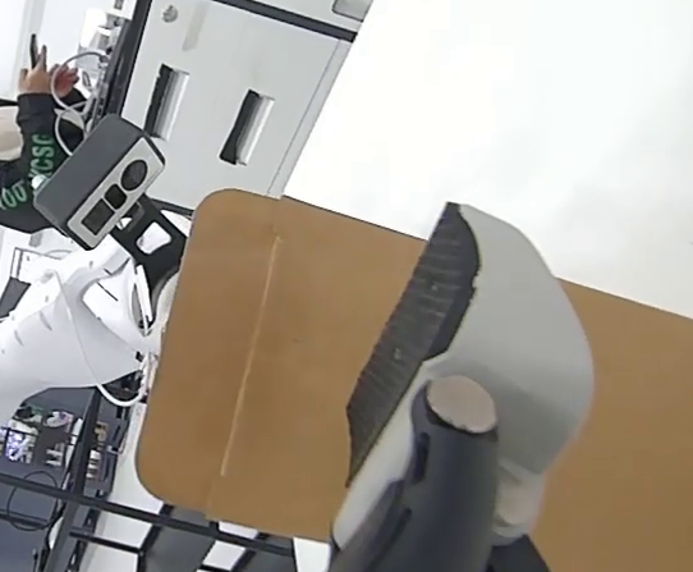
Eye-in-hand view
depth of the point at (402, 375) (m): 0.097
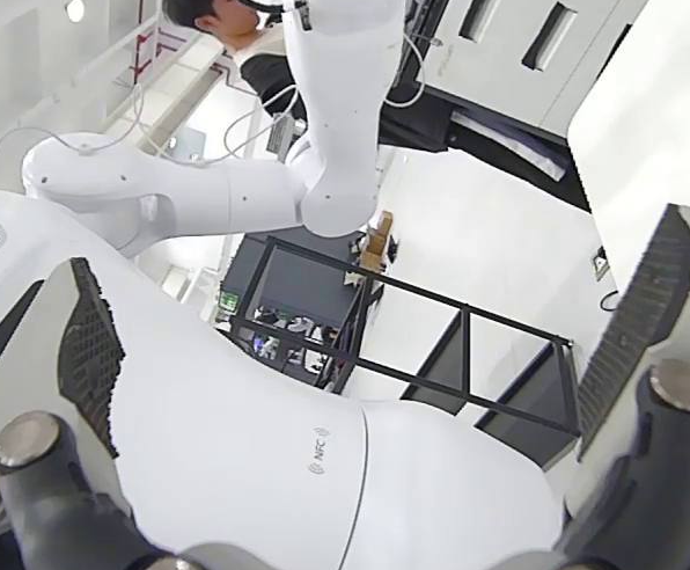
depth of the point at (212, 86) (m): 6.235
